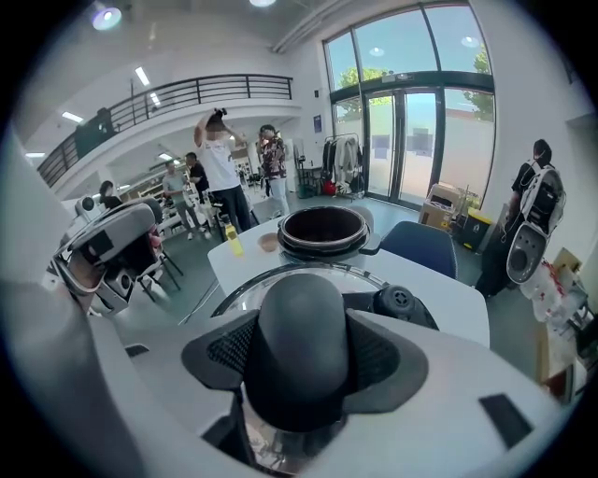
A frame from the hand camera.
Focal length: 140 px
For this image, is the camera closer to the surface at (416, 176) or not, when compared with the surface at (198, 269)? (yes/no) no
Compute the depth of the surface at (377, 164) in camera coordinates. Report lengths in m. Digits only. 3.11
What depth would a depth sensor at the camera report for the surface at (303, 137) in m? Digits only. 4.29
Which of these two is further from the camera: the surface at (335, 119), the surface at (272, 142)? surface at (335, 119)
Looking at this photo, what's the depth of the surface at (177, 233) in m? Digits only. 3.41
